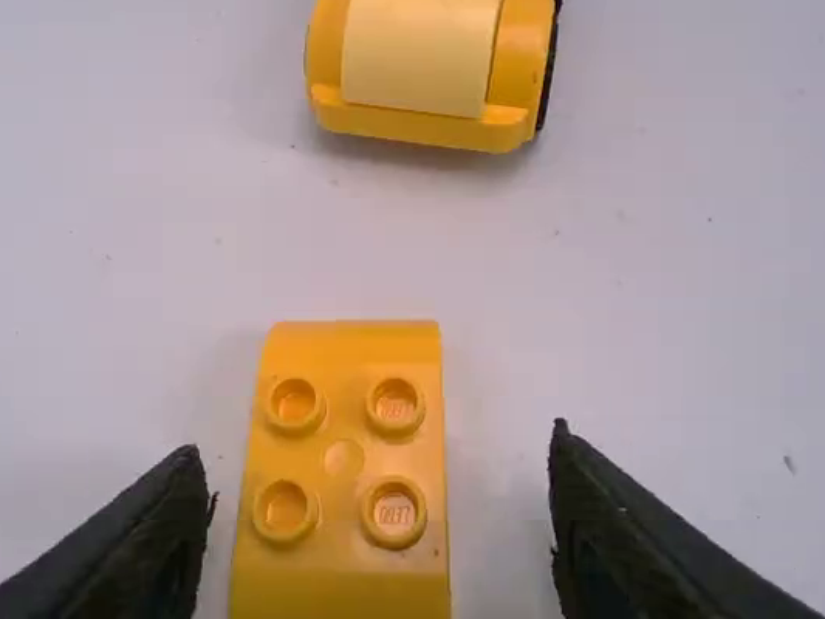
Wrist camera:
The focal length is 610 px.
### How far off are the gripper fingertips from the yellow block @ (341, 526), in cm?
1.1

